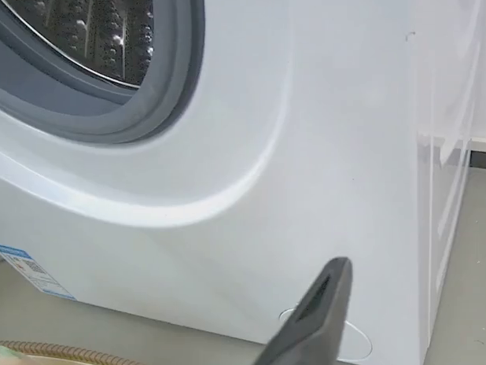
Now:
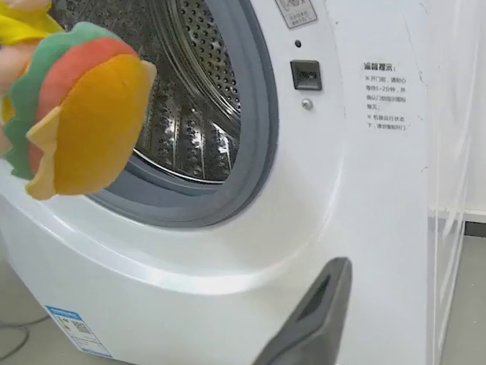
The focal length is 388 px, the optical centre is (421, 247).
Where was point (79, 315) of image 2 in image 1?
[27, 252]
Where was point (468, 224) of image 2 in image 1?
[473, 154]
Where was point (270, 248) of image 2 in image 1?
[219, 169]
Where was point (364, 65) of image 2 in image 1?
out of view
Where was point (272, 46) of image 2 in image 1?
out of view
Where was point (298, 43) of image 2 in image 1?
out of view
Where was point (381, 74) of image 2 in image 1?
out of view
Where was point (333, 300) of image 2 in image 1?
on the gripper
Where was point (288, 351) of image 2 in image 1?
on the gripper
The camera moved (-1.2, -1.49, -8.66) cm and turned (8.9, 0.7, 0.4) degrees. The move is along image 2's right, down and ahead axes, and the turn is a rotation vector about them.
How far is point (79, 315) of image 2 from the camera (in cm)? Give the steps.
Same point in image 1: (27, 252)
Lens distortion: too large to triangulate
Depth by eye ≈ 56.3 cm
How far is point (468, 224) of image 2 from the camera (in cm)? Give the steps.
Same point in image 1: (473, 154)
Lens distortion: small
Corrected for the turn = (473, 154) rotated by (-8.9, -0.7, -0.4) degrees = (467, 216)
Parallax in y = 216 - 224 = -8 px, too small to triangulate
Depth by eye ≈ 94.7 cm
